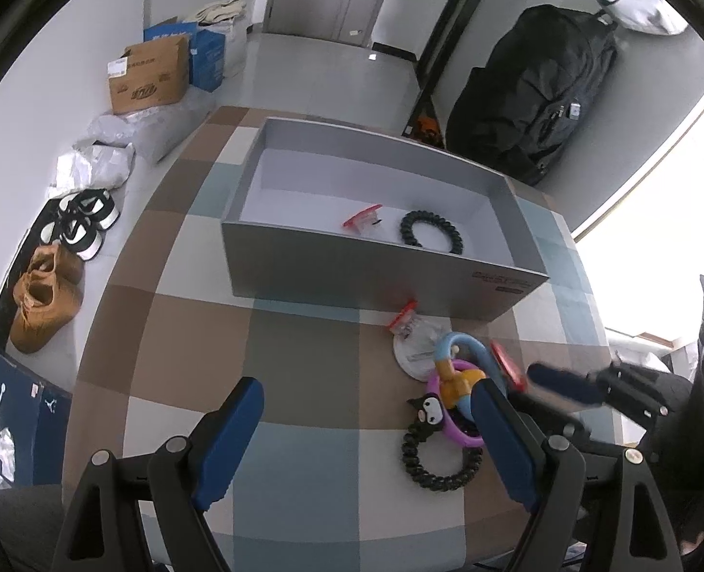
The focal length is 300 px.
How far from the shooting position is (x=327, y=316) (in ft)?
0.563

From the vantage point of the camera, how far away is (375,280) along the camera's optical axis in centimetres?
15.2

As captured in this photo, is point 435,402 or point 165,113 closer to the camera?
point 435,402

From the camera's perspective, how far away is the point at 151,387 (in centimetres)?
12.4

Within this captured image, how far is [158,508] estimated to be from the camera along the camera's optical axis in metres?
0.042

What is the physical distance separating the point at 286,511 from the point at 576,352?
0.260 meters

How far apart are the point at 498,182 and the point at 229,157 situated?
0.218 metres

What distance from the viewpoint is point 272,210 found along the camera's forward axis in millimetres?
200

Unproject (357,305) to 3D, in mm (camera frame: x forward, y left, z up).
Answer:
(176, -3, -12)

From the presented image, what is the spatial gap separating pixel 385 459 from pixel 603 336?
26.8 centimetres

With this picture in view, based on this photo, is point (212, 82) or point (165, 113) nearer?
point (165, 113)

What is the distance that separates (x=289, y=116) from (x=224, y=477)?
0.314 meters

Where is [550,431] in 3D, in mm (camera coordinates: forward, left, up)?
(125, -111, -80)

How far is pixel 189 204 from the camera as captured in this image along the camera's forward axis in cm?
18.7

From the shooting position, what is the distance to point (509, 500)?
0.435 ft

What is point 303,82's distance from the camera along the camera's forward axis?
1.196m

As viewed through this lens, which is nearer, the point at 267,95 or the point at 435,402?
the point at 435,402

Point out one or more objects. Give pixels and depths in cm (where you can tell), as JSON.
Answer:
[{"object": "cartoon charm", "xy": [431, 412], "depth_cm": 13.3}, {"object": "black backpack", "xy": [540, 101], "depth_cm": 33.9}, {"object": "red cap", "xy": [508, 366], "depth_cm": 16.0}, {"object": "black coil hair tie", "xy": [431, 231]}, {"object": "small red-capped bag", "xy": [363, 218], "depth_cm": 19.5}, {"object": "grey box", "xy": [380, 270], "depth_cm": 14.4}]
